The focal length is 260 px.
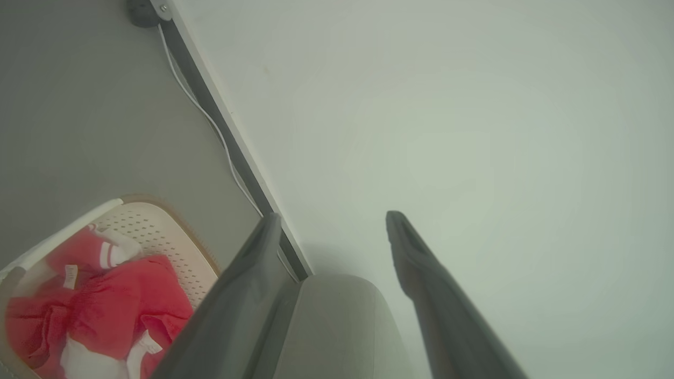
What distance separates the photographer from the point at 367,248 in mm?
874

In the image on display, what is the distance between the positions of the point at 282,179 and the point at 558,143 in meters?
0.71

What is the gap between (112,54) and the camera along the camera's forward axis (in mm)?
510

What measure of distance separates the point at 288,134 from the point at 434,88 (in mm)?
379

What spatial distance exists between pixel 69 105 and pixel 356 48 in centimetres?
54.1

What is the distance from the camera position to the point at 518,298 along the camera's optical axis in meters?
0.83

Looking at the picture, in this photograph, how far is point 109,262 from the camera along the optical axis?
0.33 metres

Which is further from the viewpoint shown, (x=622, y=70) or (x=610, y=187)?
(x=610, y=187)

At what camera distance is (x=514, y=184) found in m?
0.66

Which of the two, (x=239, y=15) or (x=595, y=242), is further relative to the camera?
(x=595, y=242)

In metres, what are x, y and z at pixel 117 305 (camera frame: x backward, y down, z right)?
(-0.328, 0.151, -0.287)

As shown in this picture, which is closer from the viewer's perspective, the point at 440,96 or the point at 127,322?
the point at 127,322

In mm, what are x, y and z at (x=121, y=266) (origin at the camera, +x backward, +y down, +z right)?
(-346, 105, -293)

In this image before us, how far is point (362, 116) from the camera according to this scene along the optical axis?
25.72 inches

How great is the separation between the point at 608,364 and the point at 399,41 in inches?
54.59

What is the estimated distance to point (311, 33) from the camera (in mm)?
582

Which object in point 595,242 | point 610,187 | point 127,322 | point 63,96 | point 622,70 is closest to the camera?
point 127,322

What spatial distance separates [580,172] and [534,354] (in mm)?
801

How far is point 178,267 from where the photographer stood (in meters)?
0.45

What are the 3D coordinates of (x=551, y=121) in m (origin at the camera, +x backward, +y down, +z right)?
(-0.565, -0.152, 0.474)

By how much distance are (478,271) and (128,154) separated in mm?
974

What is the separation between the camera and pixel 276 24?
58.6cm

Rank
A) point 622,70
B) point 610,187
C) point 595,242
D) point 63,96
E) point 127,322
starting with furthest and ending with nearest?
point 595,242 → point 610,187 → point 622,70 → point 63,96 → point 127,322
